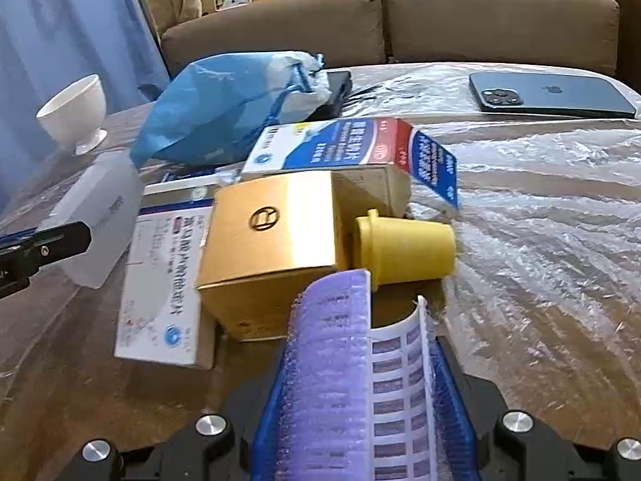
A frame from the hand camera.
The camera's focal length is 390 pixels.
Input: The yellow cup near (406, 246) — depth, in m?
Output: ~0.159 m
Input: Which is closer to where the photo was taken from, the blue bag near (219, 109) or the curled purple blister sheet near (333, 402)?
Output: the curled purple blister sheet
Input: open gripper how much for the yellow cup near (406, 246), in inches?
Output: ~1.0 in
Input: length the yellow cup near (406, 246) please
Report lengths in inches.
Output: ~1.7 in
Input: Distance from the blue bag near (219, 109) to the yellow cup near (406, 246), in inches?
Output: ~6.0 in
